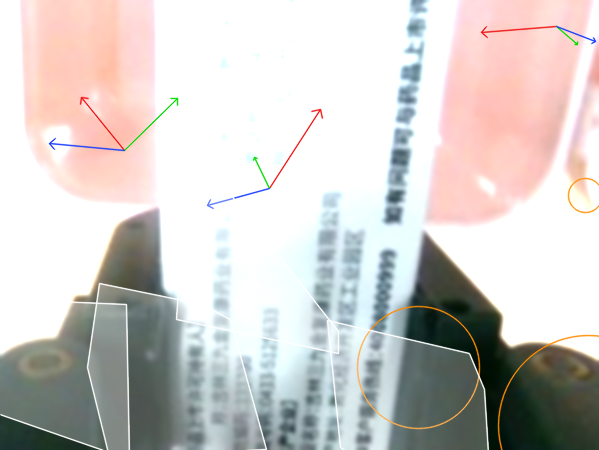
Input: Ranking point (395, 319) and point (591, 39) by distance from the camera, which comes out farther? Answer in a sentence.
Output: Given point (395, 319) and point (591, 39), the farther one from the lens is point (591, 39).
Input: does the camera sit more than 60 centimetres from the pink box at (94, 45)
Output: no
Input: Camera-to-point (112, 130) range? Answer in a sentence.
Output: The depth at point (112, 130) is 29.7 centimetres.
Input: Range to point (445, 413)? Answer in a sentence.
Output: The camera sees point (445, 413) at a depth of 8.2 centimetres.
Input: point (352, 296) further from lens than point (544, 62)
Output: no
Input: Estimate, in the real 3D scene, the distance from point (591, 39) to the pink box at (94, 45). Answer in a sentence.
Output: The vector from point (591, 39) to the pink box at (94, 45) has a length of 21.7 centimetres.
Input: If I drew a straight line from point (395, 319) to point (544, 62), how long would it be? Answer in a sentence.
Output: The vector from point (395, 319) to point (544, 62) has a length of 26.4 centimetres.
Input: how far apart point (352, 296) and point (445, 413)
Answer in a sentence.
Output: From point (352, 296) to point (445, 413) it is 1.9 centimetres.
